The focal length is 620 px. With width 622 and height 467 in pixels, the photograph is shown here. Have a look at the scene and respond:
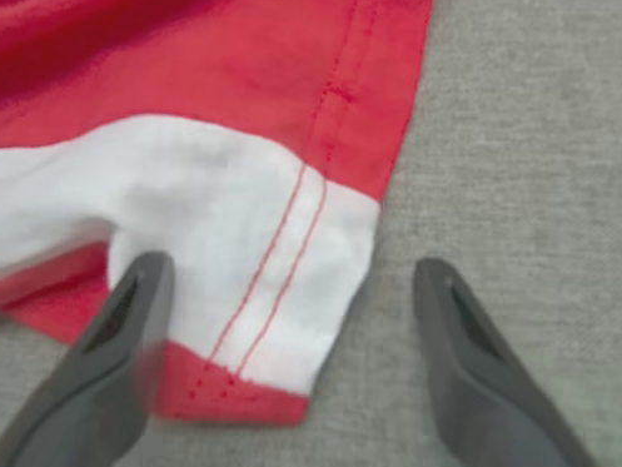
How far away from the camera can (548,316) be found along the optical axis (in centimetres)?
10.2

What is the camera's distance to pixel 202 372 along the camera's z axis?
0.101 meters

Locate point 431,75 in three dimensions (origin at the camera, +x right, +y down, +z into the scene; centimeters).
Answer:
(2.6, -3.5, 13.5)

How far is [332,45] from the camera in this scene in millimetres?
135

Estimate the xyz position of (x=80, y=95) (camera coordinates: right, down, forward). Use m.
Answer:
(-0.051, -0.031, 0.136)

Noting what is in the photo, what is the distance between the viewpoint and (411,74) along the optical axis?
0.135 m

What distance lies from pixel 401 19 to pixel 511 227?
0.058 m

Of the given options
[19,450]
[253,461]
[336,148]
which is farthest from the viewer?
[336,148]

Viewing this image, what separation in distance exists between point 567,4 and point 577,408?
0.311 ft

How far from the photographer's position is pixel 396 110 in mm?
129

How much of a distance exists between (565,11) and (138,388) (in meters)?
0.123

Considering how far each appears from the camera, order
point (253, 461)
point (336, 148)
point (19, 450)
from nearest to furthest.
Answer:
point (19, 450) → point (253, 461) → point (336, 148)

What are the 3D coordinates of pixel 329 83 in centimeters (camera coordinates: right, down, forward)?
(0.4, -3.2, 13.0)

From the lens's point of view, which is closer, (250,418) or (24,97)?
(250,418)

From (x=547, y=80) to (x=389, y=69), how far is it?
33mm

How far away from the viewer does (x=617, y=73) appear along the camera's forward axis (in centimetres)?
12.8

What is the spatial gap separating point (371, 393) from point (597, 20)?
9.9 centimetres

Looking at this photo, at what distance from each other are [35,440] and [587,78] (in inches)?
4.74

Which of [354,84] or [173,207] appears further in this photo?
[354,84]

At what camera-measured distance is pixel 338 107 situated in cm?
12.7

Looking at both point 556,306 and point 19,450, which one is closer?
point 19,450

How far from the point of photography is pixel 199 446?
3.91 inches

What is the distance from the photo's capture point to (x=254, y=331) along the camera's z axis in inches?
4.04
